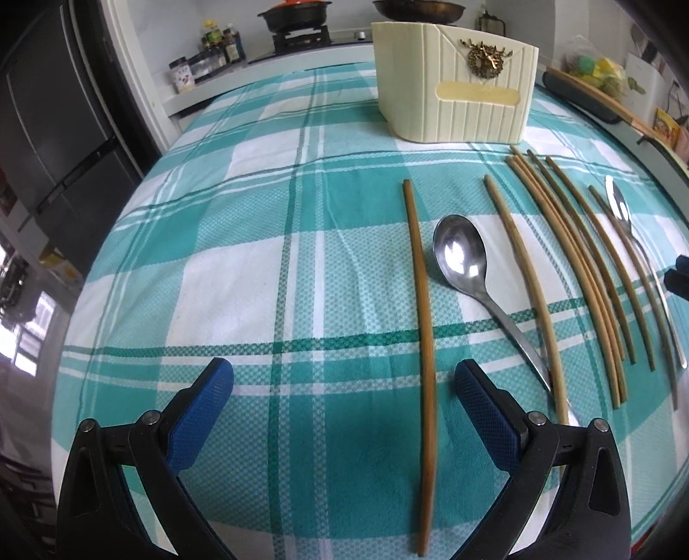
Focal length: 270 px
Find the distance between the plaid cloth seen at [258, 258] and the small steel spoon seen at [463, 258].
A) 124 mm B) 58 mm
A) 124 mm
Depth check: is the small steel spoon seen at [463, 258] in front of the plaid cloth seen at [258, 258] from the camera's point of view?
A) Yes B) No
A) Yes
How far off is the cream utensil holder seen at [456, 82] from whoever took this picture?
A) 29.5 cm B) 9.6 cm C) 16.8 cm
C) 16.8 cm
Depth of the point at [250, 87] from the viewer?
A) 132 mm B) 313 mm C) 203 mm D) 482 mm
D) 482 mm
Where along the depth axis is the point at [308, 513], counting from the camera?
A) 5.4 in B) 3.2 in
B) 3.2 in
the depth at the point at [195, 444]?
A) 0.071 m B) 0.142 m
A) 0.071 m
